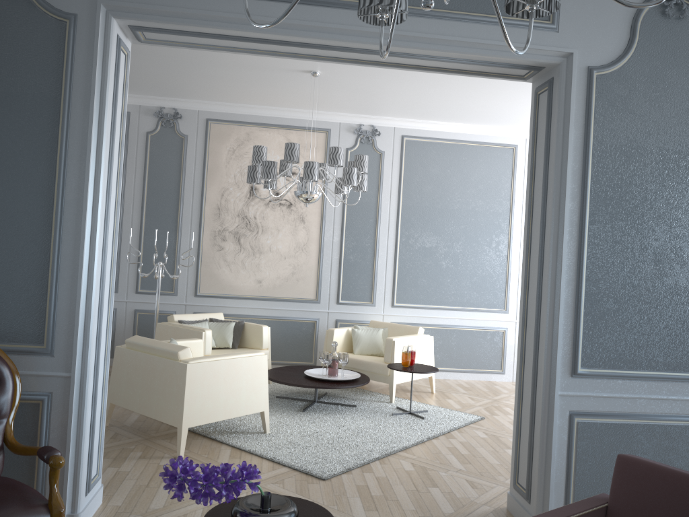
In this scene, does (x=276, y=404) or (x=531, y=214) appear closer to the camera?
(x=531, y=214)

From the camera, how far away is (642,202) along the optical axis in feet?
9.19

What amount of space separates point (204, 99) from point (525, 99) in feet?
10.2

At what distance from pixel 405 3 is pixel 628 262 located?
1956 millimetres

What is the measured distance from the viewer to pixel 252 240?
6.20 metres

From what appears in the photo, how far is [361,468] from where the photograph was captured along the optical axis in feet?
11.5

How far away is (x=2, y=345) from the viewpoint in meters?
2.47

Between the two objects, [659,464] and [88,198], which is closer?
[659,464]

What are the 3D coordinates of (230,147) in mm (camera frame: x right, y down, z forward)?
(-1183, -1047, 6189)

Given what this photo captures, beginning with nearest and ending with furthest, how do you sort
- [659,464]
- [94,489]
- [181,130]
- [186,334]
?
1. [659,464]
2. [94,489]
3. [186,334]
4. [181,130]

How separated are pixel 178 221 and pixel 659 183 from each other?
4587mm

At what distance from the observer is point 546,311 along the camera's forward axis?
2.77 metres

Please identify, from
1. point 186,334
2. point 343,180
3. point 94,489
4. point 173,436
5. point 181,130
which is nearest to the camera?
point 94,489

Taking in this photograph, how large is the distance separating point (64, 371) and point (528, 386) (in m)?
2.11

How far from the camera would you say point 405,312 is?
6.37m

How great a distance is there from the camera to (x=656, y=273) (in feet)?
9.20

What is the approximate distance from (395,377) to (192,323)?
1911mm

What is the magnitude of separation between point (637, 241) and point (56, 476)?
2627 mm

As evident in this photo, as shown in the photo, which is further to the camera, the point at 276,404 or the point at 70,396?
the point at 276,404

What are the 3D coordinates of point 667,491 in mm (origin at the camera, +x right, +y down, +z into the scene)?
(993, 747, 1836)

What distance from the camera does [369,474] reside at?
3.41 m

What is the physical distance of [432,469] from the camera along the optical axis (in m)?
3.55

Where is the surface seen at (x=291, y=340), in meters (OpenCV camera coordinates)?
(-0.56, 0.96, 6.23)
